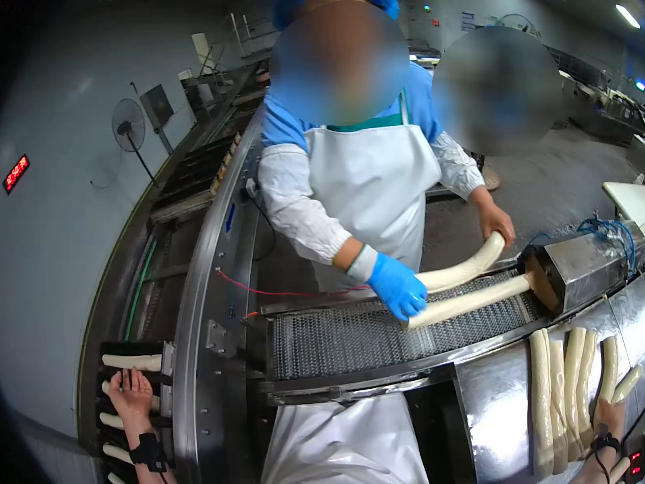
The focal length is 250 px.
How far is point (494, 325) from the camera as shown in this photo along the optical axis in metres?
0.462

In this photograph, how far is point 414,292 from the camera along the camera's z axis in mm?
431

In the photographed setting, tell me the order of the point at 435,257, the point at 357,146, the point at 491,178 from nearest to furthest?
the point at 357,146 → the point at 435,257 → the point at 491,178

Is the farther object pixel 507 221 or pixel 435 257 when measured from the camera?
pixel 435 257

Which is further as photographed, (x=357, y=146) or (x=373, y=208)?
(x=373, y=208)

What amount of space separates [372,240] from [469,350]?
34.8cm

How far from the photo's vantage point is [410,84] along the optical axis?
0.431 meters

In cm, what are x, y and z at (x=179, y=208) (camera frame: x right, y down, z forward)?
(-57.9, -13.7, 87.8)

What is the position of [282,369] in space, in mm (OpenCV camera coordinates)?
(-99, 286, 507)

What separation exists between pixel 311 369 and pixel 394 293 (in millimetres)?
252

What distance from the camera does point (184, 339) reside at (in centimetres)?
54.8

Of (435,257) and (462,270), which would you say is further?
(435,257)

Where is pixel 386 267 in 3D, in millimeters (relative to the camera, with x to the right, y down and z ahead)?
(116, 45, 440)

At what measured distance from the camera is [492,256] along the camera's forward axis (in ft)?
1.559

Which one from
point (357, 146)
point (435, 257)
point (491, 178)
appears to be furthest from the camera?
point (491, 178)

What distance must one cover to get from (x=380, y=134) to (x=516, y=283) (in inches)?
19.11

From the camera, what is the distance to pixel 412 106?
44.9 cm

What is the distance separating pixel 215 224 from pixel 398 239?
0.599m

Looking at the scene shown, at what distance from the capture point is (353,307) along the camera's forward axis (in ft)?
1.907

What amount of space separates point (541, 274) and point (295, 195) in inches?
24.49

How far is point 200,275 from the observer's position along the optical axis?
67.6 centimetres

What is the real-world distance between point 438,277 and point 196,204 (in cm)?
85.0

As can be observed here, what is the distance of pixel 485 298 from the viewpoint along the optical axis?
0.491 m
